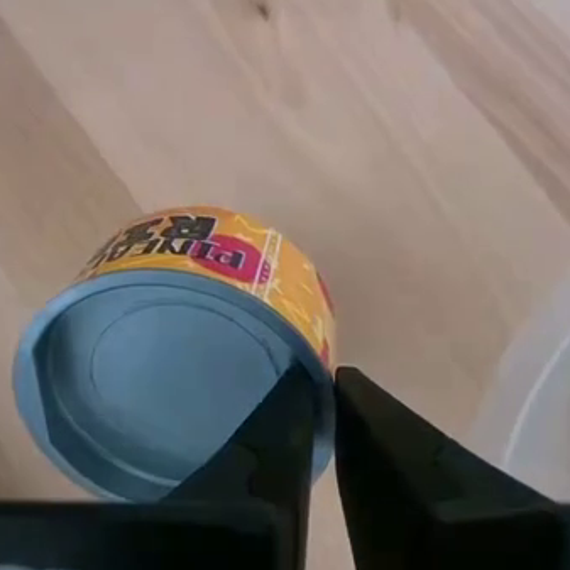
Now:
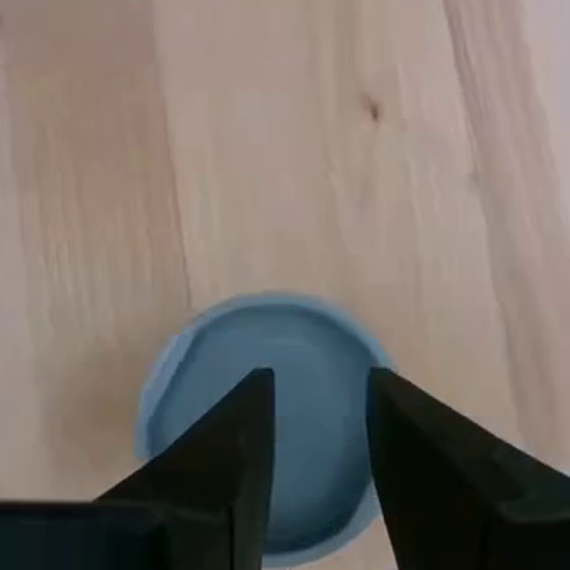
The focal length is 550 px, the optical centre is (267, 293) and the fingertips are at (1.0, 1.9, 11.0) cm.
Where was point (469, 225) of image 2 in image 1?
[416, 61]
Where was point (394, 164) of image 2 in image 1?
[309, 47]
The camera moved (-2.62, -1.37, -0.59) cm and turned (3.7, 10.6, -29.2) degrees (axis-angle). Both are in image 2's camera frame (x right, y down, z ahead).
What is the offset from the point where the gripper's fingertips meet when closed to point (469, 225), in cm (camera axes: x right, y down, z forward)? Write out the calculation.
In image 1: (416, 61)
Lens distortion: small
Corrected for the turn = (416, 61) rotated by (-3.7, -10.6, 29.2) degrees = (391, 180)
Shift in x = 391 − 469 = -78 px
Pixels from centre = 391 − 267 = 124 px
Depth = (focal length × move right − pixels from centre × move ahead) ÷ shift = (550 × (-2.62) − 124 × (-0.59)) ÷ (-78) = (-1441 − (-73.16)) ÷ (-78) = -1367.84 ÷ (-78) = 17.5 cm
Right of the camera = (x − centre x) × depth ÷ focal length = (469 − 267) × 17.5 ÷ 550 = 6.4 cm
Down from the camera = (y − centre y) × depth ÷ focal length = (225 − 293) × 17.5 ÷ 550 = -2.2 cm
Offset = (right, down, depth) − fingertips = (6.4, -2.2, 17.5) − (1.0, 1.9, 11.0) = (5.4, -4.1, 6.5) cm
Between the fingers? no
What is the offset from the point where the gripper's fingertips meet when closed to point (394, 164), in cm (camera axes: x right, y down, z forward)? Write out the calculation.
In image 1: (309, 47)
Lens distortion: small
Corrected for the turn = (309, 47) rotated by (-3.7, -10.6, 29.2) degrees = (313, 115)
Shift in x = 313 − 394 = -81 px
Pixels from centre = 313 − 267 = 46 px
Depth = (focal length × move right − pixels from centre × move ahead) ÷ shift = (550 × (-2.62) − 46 × (-0.59)) ÷ (-81) = (-1441 − (-27.14)) ÷ (-81) = -1413.86 ÷ (-81) = 17.5 cm
Right of the camera = (x − centre x) × depth ÷ focal length = (394 − 267) × 17.5 ÷ 550 = 4.0 cm
Down from the camera = (y − centre y) × depth ÷ focal length = (164 − 293) × 17.5 ÷ 550 = -4.1 cm
Offset = (right, down, depth) − fingertips = (4.0, -4.1, 17.5) − (1.0, 1.9, 11.0) = (3.0, -6.0, 6.5) cm
Between the fingers? no
